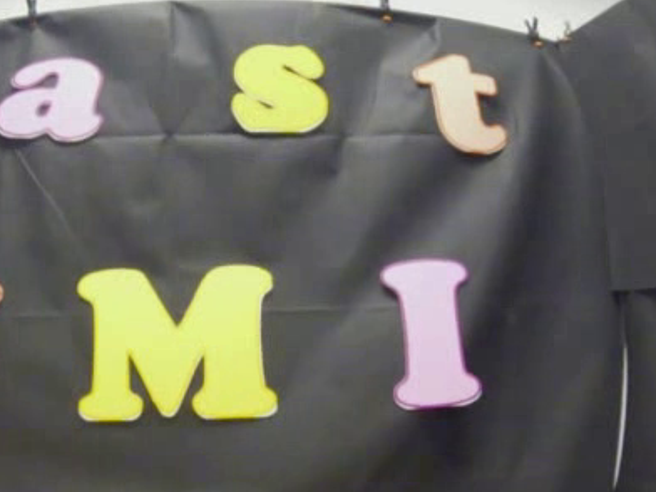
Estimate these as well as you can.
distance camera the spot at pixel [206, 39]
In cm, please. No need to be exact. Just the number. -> 120
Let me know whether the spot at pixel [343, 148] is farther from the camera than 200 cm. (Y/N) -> N
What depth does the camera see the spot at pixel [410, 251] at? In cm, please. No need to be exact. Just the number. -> 109
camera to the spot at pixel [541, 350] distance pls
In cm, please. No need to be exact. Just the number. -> 105
